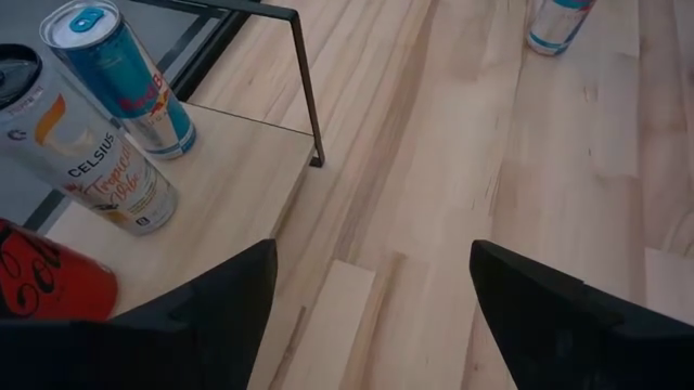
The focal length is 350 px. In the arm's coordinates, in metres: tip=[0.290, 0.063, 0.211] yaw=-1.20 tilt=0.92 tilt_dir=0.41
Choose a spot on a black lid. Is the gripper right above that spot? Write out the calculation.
Black lid: at (20, 60)
Going straight down, the gripper lands at: (376, 360)
Offset right in the picture ~ -0.193 m
Offset up in the picture ~ 0.123 m
Picture right, in the arm's axes = (cos(yaw), sin(yaw)) = (cos(-1.20), sin(-1.20)) = (0.362, -0.932)
Picture up, in the arm's axes = (-sin(yaw), cos(yaw)) = (0.932, 0.362)
Move = offset right * picture right + offset up * picture up = -0.193 * (0.362, -0.932) + 0.123 * (0.932, 0.362) = (0.045, 0.224) m
Goal = tip + move = (0.290, 0.063) + (0.045, 0.224) = (0.335, 0.287) m
Length of the move = sqrt(0.045**2 + 0.224**2) = 0.228 m
Lined up (within 0.02 m)? 0.228 >= 0.02, so no
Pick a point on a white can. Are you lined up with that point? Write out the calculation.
White can: at (63, 141)
Going straight down, the gripper lands at: (376, 360)
Offset right in the picture ~ -0.182 m
Offset up in the picture ~ 0.094 m
Picture right, in the arm's axes = (cos(yaw), sin(yaw)) = (cos(-1.20), sin(-1.20)) = (0.362, -0.932)
Picture up, in the arm's axes = (-sin(yaw), cos(yaw)) = (0.932, 0.362)
Move = offset right * picture right + offset up * picture up = -0.182 * (0.362, -0.932) + 0.094 * (0.932, 0.362) = (0.022, 0.204) m
Goal = tip + move = (0.290, 0.063) + (0.022, 0.204) = (0.312, 0.267) m
Length of the move = sqrt(0.022**2 + 0.204**2) = 0.205 m
Lined up (within 0.02 m)? 0.205 >= 0.02, so no
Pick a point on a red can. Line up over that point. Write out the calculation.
Red can: at (59, 286)
Going straight down, the gripper lands at: (376, 360)
Offset right in the picture ~ -0.205 m
Offset up in the picture ~ 0.028 m
Picture right, in the arm's axes = (cos(yaw), sin(yaw)) = (cos(-1.20), sin(-1.20)) = (0.362, -0.932)
Picture up, in the arm's axes = (-sin(yaw), cos(yaw)) = (0.932, 0.362)
Move = offset right * picture right + offset up * picture up = -0.205 * (0.362, -0.932) + 0.028 * (0.932, 0.362) = (-0.048, 0.201) m
Goal = tip + move = (0.290, 0.063) + (-0.048, 0.201) = (0.242, 0.264) m
Length of the move = sqrt((-0.048)**2 + 0.201**2) = 0.207 m
Lined up before the move (within 0.02 m)? 0.207 >= 0.02, so no
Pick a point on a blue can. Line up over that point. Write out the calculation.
Blue can: at (88, 36)
Going straight down, the gripper lands at: (376, 360)
Offset right in the picture ~ -0.188 m
Offset up in the picture ~ 0.173 m
Picture right, in the arm's axes = (cos(yaw), sin(yaw)) = (cos(-1.20), sin(-1.20)) = (0.362, -0.932)
Picture up, in the arm's axes = (-sin(yaw), cos(yaw)) = (0.932, 0.362)
Move = offset right * picture right + offset up * picture up = -0.188 * (0.362, -0.932) + 0.173 * (0.932, 0.362) = (0.093, 0.238) m
Goal = tip + move = (0.290, 0.063) + (0.093, 0.238) = (0.383, 0.301) m
Length of the move = sqrt(0.093**2 + 0.238**2) = 0.256 m
Lined up before the move (within 0.02 m)? 0.256 >= 0.02, so no
